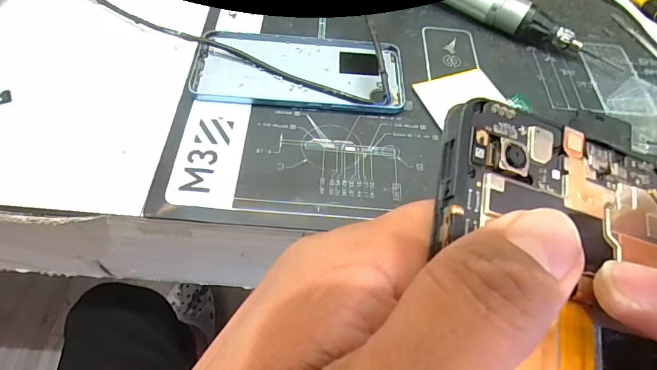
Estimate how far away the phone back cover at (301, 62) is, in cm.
33.7
